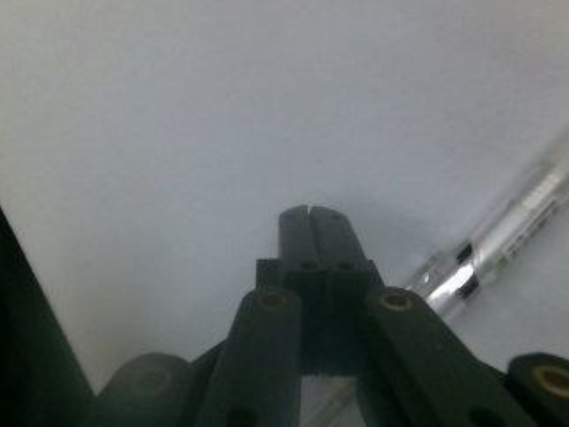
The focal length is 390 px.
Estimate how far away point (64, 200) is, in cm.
15.2
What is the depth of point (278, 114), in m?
0.140
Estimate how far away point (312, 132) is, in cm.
13.4
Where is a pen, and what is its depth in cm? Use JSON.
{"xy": [463, 269], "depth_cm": 10.9}
